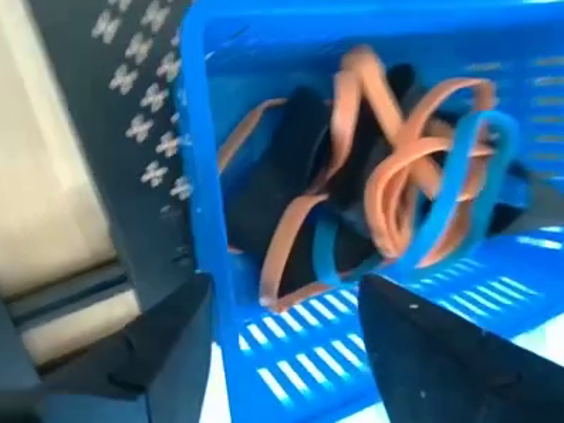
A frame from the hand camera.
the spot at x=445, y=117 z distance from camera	19.2 cm
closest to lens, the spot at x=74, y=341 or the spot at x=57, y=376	the spot at x=57, y=376
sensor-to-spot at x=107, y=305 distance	29.4 cm
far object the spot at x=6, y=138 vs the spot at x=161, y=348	the spot at x=6, y=138
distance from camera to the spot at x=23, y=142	26.2 cm
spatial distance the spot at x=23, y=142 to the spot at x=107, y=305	11.4 cm
